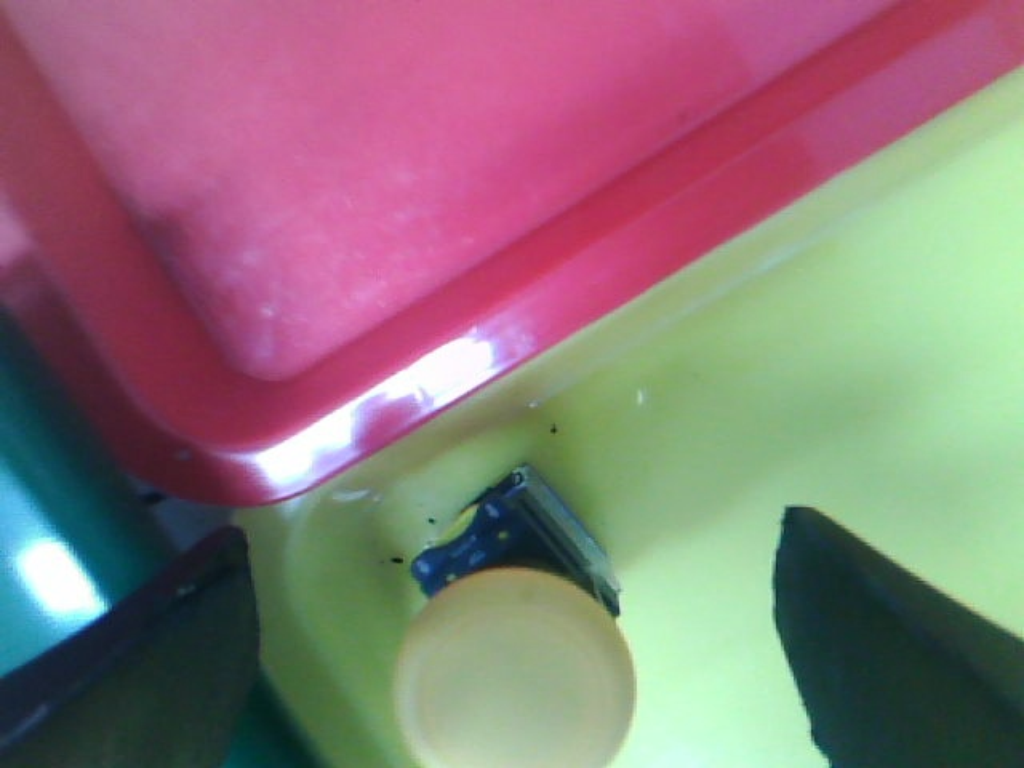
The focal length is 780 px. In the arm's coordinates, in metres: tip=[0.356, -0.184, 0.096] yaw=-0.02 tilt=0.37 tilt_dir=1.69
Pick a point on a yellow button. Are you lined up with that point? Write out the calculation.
Yellow button: at (516, 663)
Where the gripper would land: (522, 575)
Error right in the image: about -0.002 m
Error up in the image: about -0.013 m
Image right, in the arm's axes = (cos(yaw), sin(yaw)) = (cos(-0.02), sin(-0.02)) = (1.000, -0.020)
Image up, in the arm's axes = (-sin(yaw), cos(yaw)) = (0.020, 1.000)
Move = error right * image right + error up * image up = -0.002 * (1.000, -0.020) + (-0.013) * (0.020, 1.000) = (-0.002, -0.013) m
Goal = tip + move = (0.356, -0.184) + (-0.002, -0.013) = (0.354, -0.197) m
Length of the move = sqrt((-0.002)^2 + (-0.013)^2) = 0.013 m
Lined up (within 0.02 m)? 0.013 < 0.02, so yes
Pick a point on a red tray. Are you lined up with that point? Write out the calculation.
Red tray: at (402, 178)
Where the gripper would land: (522, 575)
Error right in the image: about -0.029 m
Error up in the image: about 0.078 m
Image right, in the arm's axes = (cos(yaw), sin(yaw)) = (cos(-0.02), sin(-0.02)) = (1.000, -0.020)
Image up, in the arm's axes = (-sin(yaw), cos(yaw)) = (0.020, 1.000)
Move = error right * image right + error up * image up = -0.029 * (1.000, -0.020) + 0.078 * (0.020, 1.000) = (-0.027, 0.079) m
Goal = tip + move = (0.356, -0.184) + (-0.027, 0.079) = (0.329, -0.105) m
Length of the move = sqrt((-0.027)^2 + 0.079^2) = 0.083 m
Lined up (within 0.02 m)? 0.083 >= 0.02, so no
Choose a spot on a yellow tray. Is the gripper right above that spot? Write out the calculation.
Yellow tray: at (832, 402)
Where the gripper would land: (522, 575)
Error right in the image: about 0.072 m
Error up in the image: about 0.021 m
Image right, in the arm's axes = (cos(yaw), sin(yaw)) = (cos(-0.02), sin(-0.02)) = (1.000, -0.020)
Image up, in the arm's axes = (-sin(yaw), cos(yaw)) = (0.020, 1.000)
Move = error right * image right + error up * image up = 0.072 * (1.000, -0.020) + 0.021 * (0.020, 1.000) = (0.072, 0.020) m
Goal = tip + move = (0.356, -0.184) + (0.072, 0.020) = (0.428, -0.164) m
Length of the move = sqrt(0.072^2 + 0.020^2) = 0.075 m
Lined up (within 0.02 m)? 0.075 >= 0.02, so no
